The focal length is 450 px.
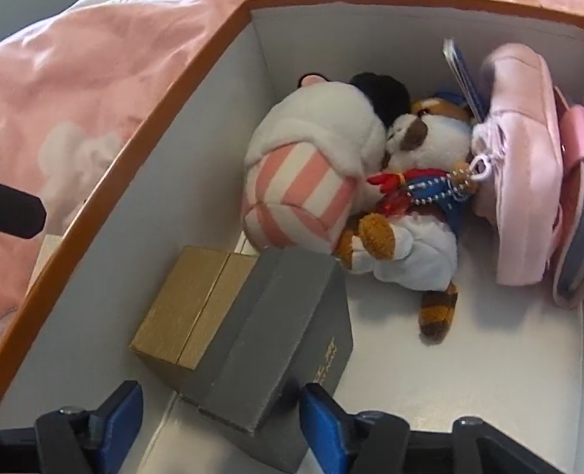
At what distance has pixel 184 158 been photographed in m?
0.216

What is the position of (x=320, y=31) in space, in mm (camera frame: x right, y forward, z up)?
(21, 263, 129)

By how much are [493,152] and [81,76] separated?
13.91 inches

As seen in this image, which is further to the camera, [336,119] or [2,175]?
[2,175]

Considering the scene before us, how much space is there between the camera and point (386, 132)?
0.251 metres

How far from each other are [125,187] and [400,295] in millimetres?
153

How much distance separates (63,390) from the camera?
0.495 ft

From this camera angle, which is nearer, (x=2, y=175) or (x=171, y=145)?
(x=171, y=145)

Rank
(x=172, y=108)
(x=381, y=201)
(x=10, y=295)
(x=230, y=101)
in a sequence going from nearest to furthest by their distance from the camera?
(x=172, y=108), (x=381, y=201), (x=230, y=101), (x=10, y=295)

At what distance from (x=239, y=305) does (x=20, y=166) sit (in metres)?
0.261

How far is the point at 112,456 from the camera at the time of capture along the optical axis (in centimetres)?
8.5

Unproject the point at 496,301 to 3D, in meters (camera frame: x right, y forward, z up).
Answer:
(0.113, 0.228, -0.032)

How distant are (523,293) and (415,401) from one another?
8.7cm

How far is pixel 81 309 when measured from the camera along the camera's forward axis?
15.9 cm

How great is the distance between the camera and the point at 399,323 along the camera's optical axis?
0.232 m

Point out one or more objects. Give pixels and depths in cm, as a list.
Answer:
- striped plush (307, 181): 21.8 cm
- gold box (190, 303): 20.0 cm
- pink pouch (524, 162): 18.1 cm
- dog plush (416, 216): 21.9 cm
- grey box (277, 343): 14.1 cm

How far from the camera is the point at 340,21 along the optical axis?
25.4cm

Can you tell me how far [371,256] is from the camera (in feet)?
0.687
